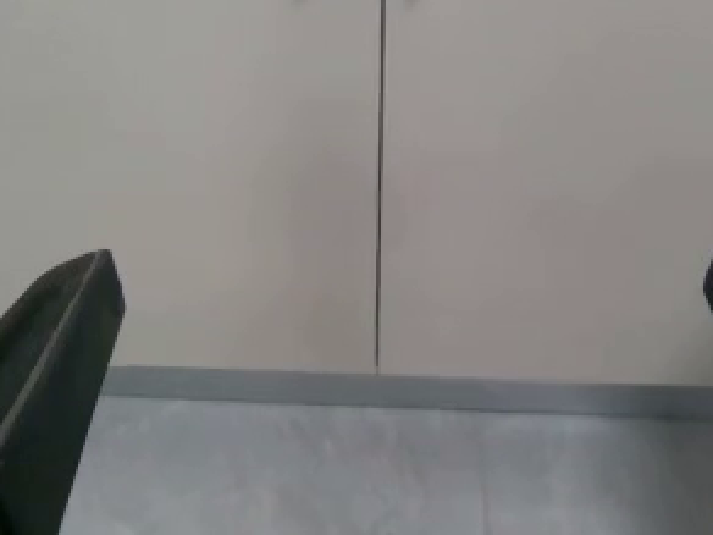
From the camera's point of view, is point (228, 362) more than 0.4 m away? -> yep
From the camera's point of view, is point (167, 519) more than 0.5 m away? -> yep
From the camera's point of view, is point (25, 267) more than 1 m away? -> nope
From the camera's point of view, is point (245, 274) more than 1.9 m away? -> nope
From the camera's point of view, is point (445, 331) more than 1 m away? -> nope
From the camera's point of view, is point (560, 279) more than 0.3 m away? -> yep
